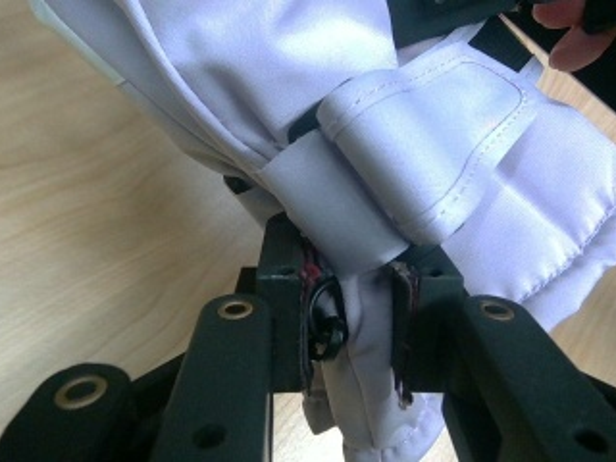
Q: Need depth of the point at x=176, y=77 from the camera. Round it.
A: 4 in.
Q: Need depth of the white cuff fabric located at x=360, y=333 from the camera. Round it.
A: 4 in.
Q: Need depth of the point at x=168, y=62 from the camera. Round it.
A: 4 in.
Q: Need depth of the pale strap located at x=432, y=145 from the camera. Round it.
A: 4 in.
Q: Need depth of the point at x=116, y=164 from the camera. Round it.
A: 8 in.
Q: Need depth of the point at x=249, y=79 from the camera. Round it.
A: 4 in.
